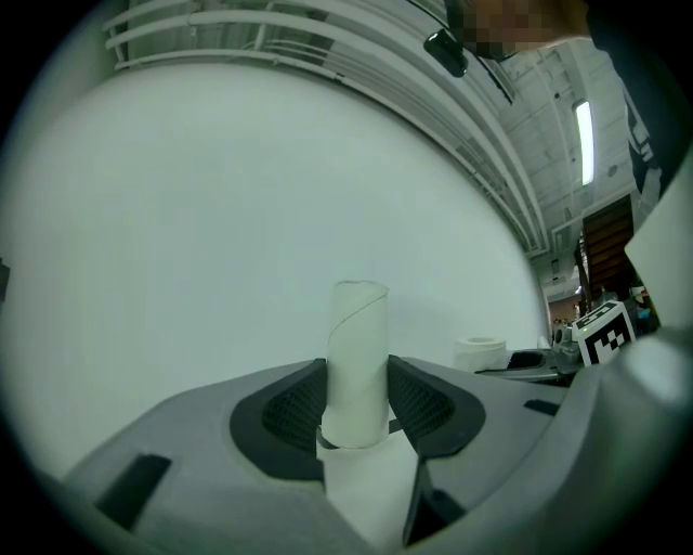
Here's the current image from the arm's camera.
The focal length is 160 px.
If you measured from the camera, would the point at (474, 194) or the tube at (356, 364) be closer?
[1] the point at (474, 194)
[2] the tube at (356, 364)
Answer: 2
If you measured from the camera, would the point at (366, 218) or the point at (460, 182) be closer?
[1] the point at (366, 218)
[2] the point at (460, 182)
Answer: 1
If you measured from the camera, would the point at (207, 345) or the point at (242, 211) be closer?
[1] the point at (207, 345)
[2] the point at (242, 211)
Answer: 1
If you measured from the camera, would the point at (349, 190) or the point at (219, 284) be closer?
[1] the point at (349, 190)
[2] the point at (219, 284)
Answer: 2
